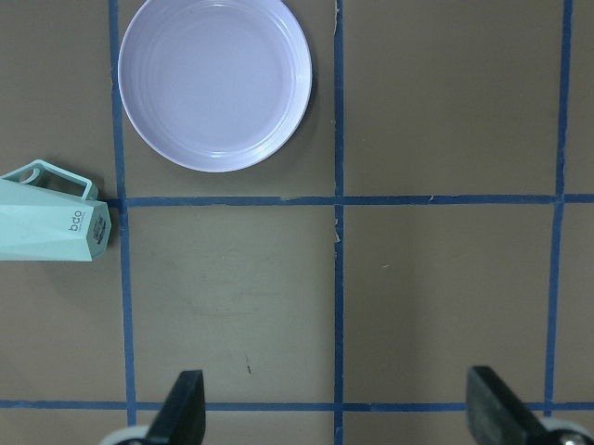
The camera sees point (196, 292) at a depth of 0.490 meters.
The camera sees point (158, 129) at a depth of 0.461 meters.
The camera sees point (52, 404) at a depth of 0.508 meters.
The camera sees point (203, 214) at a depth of 0.481 meters.
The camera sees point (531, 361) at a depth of 0.489 meters.
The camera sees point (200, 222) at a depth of 0.482 meters.
